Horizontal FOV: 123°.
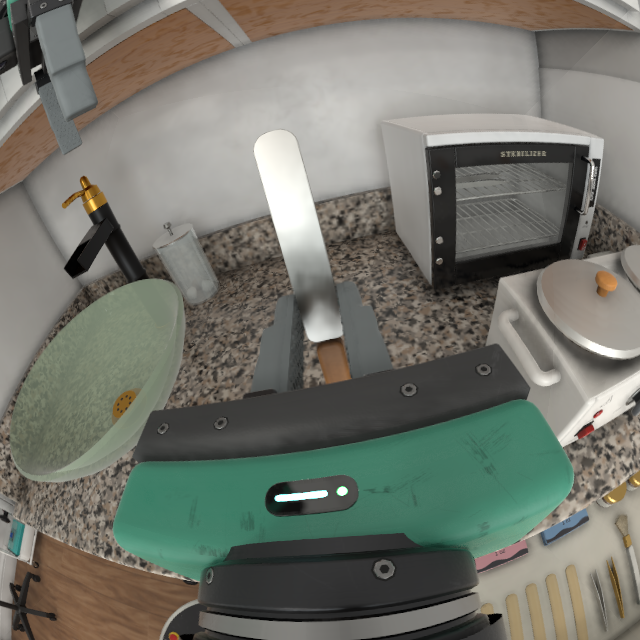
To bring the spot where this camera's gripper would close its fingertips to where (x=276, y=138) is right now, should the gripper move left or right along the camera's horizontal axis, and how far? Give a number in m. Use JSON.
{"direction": "left", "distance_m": 0.020}

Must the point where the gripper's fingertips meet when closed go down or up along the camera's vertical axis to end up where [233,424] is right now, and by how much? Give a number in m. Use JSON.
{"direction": "down", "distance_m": 0.037}

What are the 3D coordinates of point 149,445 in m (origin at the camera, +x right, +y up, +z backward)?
(-0.050, -0.037, -0.072)

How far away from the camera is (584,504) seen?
0.579ft

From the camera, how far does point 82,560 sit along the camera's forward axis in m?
0.87

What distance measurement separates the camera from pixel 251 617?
2.9 cm

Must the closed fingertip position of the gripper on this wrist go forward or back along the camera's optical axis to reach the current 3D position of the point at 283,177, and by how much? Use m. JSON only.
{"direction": "back", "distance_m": 0.034}

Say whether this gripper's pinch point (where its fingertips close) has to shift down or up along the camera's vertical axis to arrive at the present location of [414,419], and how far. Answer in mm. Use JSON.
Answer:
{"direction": "down", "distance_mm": 31}

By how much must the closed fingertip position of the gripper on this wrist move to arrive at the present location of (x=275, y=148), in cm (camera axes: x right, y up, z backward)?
(-2.1, 7.3, 4.0)

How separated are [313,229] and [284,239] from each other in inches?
0.60

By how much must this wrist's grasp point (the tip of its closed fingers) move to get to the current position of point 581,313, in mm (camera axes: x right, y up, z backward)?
(226, -3, -23)

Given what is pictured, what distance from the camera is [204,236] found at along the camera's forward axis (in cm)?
61.9

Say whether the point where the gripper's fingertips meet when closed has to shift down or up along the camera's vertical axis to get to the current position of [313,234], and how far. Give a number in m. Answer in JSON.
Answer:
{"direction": "up", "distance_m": 0.033}

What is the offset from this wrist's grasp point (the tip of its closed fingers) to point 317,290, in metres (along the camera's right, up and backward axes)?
(-0.001, 0.006, 0.010)

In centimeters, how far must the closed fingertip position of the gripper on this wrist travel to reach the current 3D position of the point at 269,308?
37.7

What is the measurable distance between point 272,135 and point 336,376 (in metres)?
0.14

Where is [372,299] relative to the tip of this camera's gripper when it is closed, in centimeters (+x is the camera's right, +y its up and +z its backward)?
(8.6, 2.5, -31.9)

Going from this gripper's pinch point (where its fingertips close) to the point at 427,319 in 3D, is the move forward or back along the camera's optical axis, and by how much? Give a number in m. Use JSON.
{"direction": "forward", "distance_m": 0.258}

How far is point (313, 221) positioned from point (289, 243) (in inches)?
0.64

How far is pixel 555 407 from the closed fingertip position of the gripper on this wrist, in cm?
23.0
